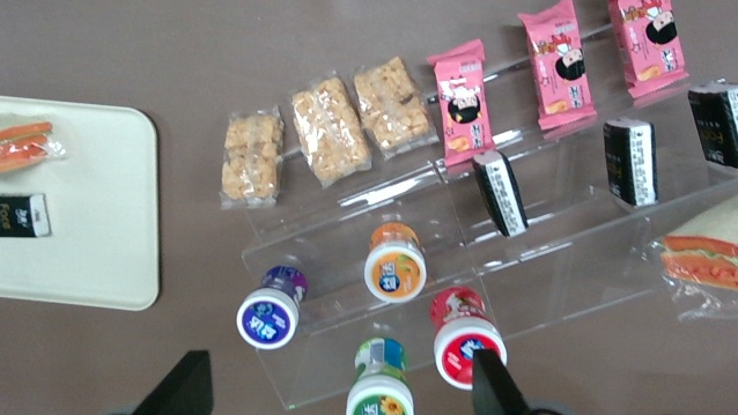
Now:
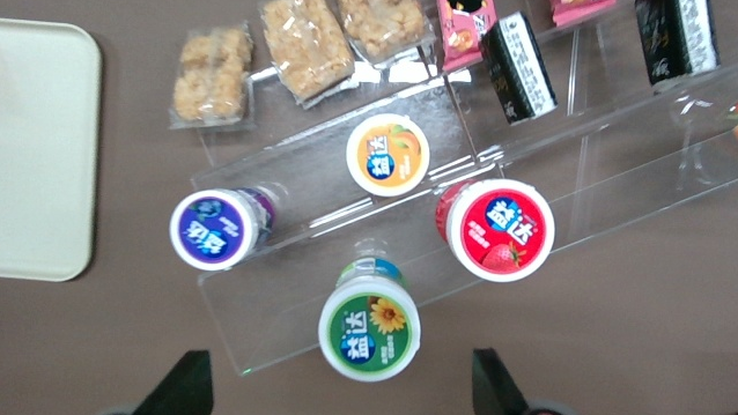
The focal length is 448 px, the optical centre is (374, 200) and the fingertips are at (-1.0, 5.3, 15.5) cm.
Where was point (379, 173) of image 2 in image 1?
[388, 288]
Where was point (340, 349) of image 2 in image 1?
out of view
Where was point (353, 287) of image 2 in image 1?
[369, 388]
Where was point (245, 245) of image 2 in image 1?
[291, 333]
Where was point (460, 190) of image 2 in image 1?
[446, 320]
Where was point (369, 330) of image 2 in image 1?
out of view
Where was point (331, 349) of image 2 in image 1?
out of view
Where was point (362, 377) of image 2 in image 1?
out of view
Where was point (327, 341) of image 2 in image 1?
out of view
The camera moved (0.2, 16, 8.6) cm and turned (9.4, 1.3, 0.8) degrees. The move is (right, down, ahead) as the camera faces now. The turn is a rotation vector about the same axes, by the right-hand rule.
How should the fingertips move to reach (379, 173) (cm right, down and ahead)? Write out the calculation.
Same point in image 1: (388, 288)
Lens distortion: small
Without the rotation = (388, 288) rotated by (-9.4, -1.3, -0.8) degrees = (380, 367)
Shift in y = 367 − 173 = 194 px
Pixels from centre = 367 − 200 = 167 px
Depth = (focal length × move down − pixels from centre × move ahead) ÷ shift = (448 × 16 − 167 × 8.6) ÷ 194 = (7168 − 1436.2) ÷ 194 = 5731.8 ÷ 194 = 29.5 cm
Right of the camera = (x − centre x) × depth ÷ focal length = (379 − 374) × 29.5 ÷ 448 = 0.3 cm
Down from the camera = (y − centre y) × depth ÷ focal length = (173 − 200) × 29.5 ÷ 448 = -1.8 cm
Offset = (right, down, depth) − fingertips = (0.3, -1.8, 29.5) − (-1.0, 5.3, 15.5) = (1.3, -7.1, 14.0) cm
Between the fingers? no
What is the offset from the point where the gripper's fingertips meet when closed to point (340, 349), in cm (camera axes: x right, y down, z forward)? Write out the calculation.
Same point in image 1: out of view, so can't triangulate
Estimated depth ≈ 23.8 cm
Right of the camera = (x − centre x) × depth ÷ focal length = (340 − 374) × 23.8 ÷ 448 = -1.8 cm
Down from the camera = (y − centre y) × depth ÷ focal length = (349 − 200) × 23.8 ÷ 448 = 7.9 cm
Offset = (right, down, depth) − fingertips = (-1.8, 7.9, 23.8) − (-1.0, 5.3, 15.5) = (-0.8, 2.6, 8.3) cm
Between the fingers? no
